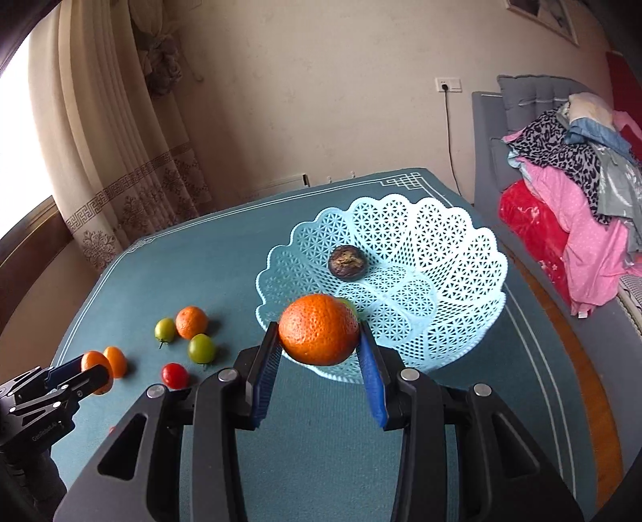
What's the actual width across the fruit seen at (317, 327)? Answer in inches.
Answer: Around 1.4in across.
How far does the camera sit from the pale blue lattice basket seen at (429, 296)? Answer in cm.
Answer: 22.0cm or so.
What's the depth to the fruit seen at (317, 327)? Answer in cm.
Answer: That's 10.0cm.
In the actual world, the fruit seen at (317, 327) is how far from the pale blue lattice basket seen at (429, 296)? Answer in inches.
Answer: Straight line: 6.3in.
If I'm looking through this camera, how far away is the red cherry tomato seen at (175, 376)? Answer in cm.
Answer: Its depth is about 19.6cm.
